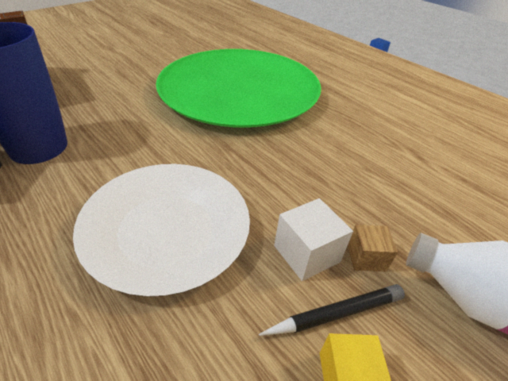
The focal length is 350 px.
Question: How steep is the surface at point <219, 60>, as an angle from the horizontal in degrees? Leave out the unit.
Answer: 23

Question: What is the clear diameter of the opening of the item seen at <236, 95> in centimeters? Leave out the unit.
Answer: 24.6

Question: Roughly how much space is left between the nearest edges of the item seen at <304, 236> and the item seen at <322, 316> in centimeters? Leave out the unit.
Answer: 3.0

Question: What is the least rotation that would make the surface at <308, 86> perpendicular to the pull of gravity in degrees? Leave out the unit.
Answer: 27

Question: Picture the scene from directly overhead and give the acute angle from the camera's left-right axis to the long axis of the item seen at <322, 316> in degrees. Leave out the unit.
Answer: 21

